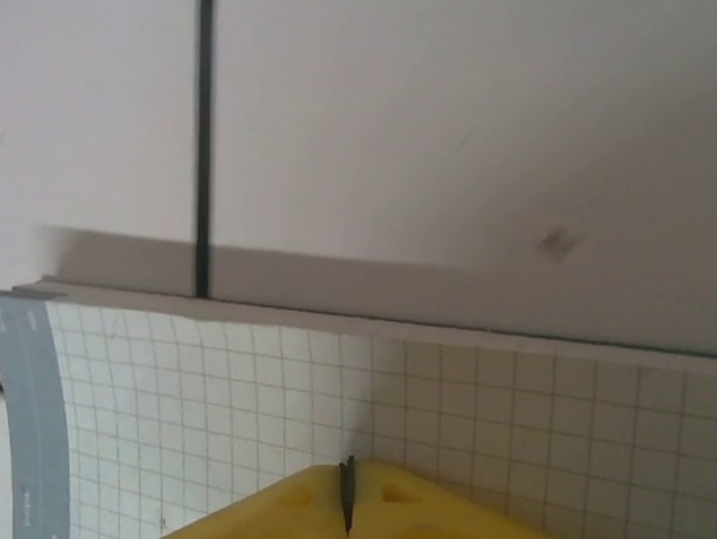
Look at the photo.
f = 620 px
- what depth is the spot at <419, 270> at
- It's about 10.0 centimetres away.
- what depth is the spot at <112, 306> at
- It's about 11.5 centimetres away.
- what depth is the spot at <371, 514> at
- It's about 7.4 centimetres away.
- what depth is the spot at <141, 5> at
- It's about 11.7 centimetres away.
